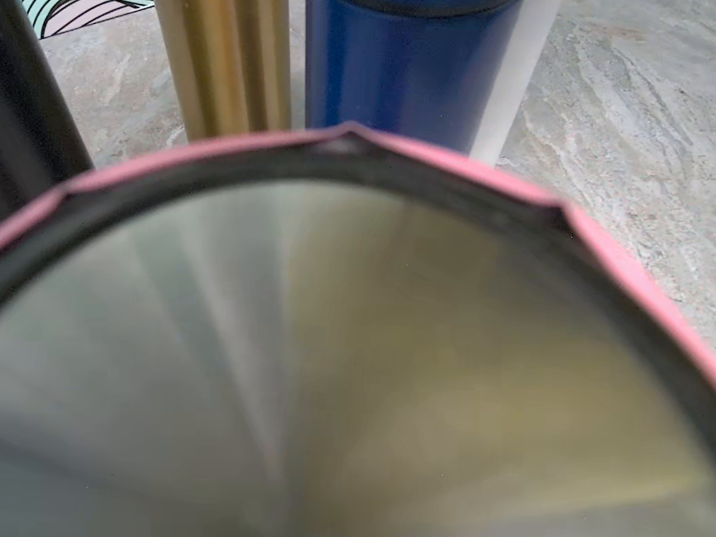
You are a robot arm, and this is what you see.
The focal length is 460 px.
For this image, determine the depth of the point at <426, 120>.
Maybe 14.4 cm.
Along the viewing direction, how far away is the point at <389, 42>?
It's about 12.3 cm away.
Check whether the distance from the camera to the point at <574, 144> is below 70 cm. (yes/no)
Yes.
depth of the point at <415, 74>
Looks like 13.0 cm.
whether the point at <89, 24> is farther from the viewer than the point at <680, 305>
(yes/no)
Yes.
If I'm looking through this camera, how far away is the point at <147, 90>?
I'd estimate 39.4 cm.
